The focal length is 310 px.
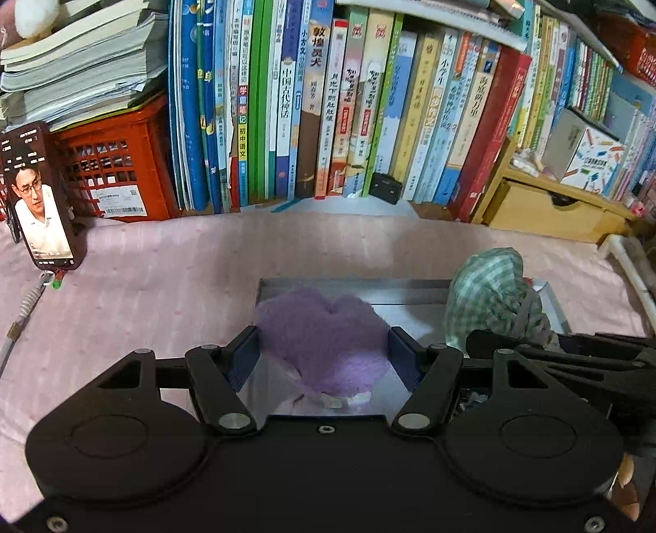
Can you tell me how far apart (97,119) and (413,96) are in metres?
0.313

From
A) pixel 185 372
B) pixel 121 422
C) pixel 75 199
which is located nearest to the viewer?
pixel 121 422

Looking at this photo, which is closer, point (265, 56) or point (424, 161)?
point (265, 56)

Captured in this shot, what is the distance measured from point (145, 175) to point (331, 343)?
25.1 cm

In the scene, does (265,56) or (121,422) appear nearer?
(121,422)

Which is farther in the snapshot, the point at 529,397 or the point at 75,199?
the point at 75,199

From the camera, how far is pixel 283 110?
274mm

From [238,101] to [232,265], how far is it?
15.4 cm

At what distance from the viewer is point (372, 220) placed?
0.341 meters

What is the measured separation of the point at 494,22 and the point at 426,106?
0.130m

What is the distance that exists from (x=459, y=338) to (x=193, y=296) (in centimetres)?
21.2

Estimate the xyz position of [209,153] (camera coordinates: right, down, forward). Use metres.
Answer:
(-0.115, -0.103, 0.275)

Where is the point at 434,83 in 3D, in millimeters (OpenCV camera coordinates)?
(114, -184, 270)

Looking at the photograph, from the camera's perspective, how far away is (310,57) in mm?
239

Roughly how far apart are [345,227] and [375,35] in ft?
0.669

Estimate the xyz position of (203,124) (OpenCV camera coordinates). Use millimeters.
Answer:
(-117, -127, 255)

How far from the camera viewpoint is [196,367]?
8.2cm

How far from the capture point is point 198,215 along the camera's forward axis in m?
0.309

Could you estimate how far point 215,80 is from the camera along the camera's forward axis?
22.2cm

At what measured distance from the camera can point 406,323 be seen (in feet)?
0.818

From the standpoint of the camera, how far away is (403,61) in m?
0.259

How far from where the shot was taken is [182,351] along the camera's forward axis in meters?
0.212

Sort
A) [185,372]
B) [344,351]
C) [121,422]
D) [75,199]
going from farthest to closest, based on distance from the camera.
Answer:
1. [75,199]
2. [344,351]
3. [185,372]
4. [121,422]
